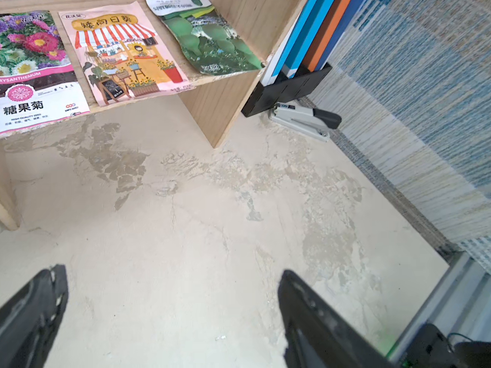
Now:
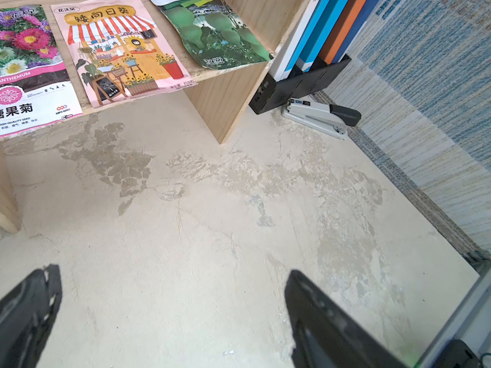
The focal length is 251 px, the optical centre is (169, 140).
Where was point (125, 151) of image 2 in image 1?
[121, 150]
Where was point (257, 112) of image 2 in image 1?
[246, 115]
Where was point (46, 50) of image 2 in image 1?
[55, 53]
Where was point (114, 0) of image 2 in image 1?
[118, 9]
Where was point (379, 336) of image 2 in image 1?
[359, 321]
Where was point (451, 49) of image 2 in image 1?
[419, 59]
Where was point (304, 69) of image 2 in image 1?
[289, 75]
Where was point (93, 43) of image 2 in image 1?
[99, 48]
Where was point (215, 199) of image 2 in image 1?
[208, 196]
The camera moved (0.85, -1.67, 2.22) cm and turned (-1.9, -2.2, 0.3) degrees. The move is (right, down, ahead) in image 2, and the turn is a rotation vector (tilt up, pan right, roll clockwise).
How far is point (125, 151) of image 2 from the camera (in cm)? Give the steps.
Same point in image 1: (121, 150)
Lens distortion: small
Corrected for the turn = (121, 150) rotated by (1.9, 2.2, -0.3) degrees = (131, 142)
Disparity in y = 142 − 151 = -9 px, too small to triangulate
Depth ≈ 46.3 cm
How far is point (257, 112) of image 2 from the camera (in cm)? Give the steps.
Same point in image 1: (246, 115)
Lens distortion: small
Corrected for the turn = (246, 115) rotated by (1.9, 2.2, -0.3) degrees = (257, 106)
Disparity in y = 106 − 112 = -6 px, too small to triangulate
Depth ≈ 57.0 cm
